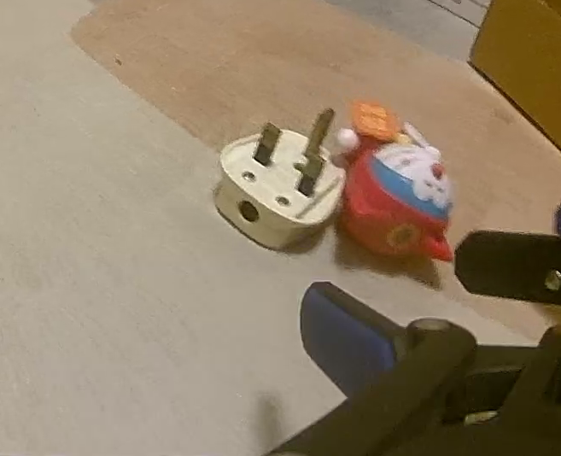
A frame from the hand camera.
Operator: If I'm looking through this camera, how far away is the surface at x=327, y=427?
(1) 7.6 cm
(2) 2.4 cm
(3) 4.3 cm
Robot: 1
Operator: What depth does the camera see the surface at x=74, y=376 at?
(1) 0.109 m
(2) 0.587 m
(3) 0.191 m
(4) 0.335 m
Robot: 3
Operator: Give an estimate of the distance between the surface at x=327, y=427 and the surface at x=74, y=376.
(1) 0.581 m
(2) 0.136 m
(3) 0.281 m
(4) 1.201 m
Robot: 2
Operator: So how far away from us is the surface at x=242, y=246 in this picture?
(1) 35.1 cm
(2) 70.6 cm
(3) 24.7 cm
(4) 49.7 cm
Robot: 3
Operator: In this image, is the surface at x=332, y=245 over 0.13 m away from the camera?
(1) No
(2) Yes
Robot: 2
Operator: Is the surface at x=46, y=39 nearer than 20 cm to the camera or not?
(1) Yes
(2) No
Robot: 2
